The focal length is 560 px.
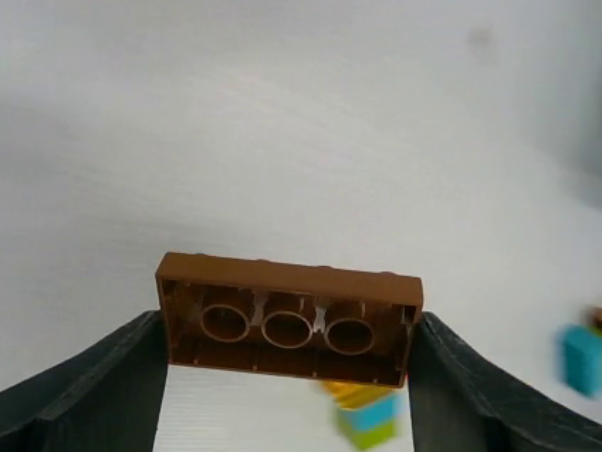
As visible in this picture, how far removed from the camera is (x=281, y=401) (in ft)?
1.123

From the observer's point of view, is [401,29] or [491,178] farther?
[491,178]

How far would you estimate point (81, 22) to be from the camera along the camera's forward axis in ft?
0.724

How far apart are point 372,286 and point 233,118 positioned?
0.157m

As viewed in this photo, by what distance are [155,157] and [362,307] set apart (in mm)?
152

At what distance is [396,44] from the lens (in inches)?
11.77

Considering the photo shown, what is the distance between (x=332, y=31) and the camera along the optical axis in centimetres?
27.7

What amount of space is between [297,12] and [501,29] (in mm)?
138

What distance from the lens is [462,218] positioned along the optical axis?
370 mm

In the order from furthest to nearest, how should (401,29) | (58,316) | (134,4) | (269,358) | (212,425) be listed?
(212,425) > (401,29) > (58,316) > (134,4) > (269,358)

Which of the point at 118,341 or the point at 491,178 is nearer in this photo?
the point at 118,341

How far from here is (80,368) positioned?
10.1 cm

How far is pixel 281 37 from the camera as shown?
26.5cm

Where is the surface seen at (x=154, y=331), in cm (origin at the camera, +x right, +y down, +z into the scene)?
(-3.6, 2.6, 13.3)

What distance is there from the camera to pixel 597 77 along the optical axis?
0.392 meters

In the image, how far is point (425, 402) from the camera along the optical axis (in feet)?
0.369

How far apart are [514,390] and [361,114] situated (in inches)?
8.97

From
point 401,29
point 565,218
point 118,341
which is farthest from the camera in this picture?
point 565,218

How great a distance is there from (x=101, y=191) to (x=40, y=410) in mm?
175

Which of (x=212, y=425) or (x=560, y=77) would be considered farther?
(x=560, y=77)

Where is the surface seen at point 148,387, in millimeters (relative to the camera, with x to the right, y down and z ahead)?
(-36, 38, 128)

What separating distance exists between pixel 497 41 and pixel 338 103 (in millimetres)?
115

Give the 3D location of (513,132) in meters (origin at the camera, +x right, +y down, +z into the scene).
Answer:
(0.139, -0.061, 0.367)
